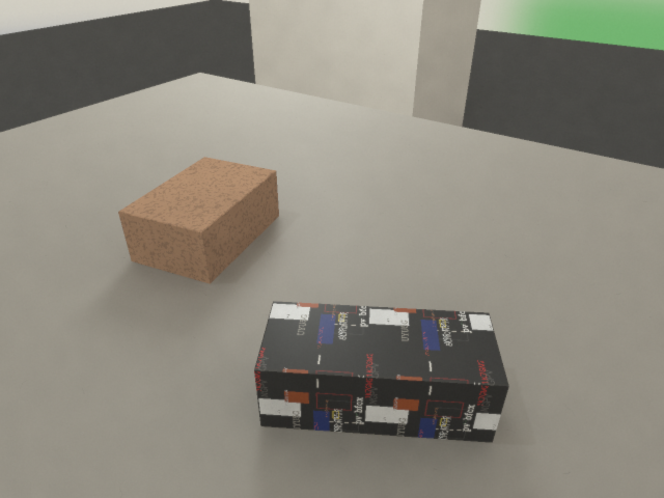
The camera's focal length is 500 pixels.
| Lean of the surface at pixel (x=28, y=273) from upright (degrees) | 90 |
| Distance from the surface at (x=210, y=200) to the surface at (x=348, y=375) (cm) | 23.4 |
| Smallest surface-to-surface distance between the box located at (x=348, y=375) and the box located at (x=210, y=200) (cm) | 10.7 |
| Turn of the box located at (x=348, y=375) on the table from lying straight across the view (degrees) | 5 |
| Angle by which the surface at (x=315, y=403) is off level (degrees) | 90 |
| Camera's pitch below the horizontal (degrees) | 34 |
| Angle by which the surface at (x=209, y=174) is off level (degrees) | 0 |
